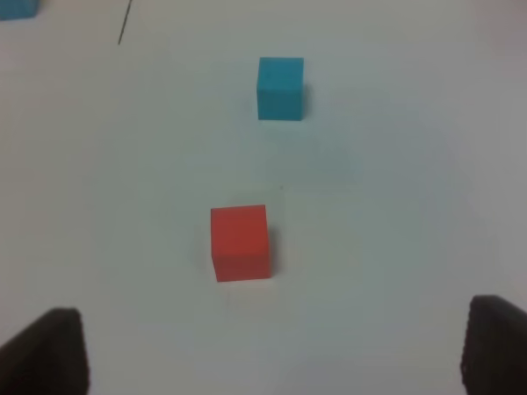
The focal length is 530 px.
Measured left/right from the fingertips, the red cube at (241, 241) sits 0.9 cm to the left.
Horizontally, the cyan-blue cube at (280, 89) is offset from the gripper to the right.
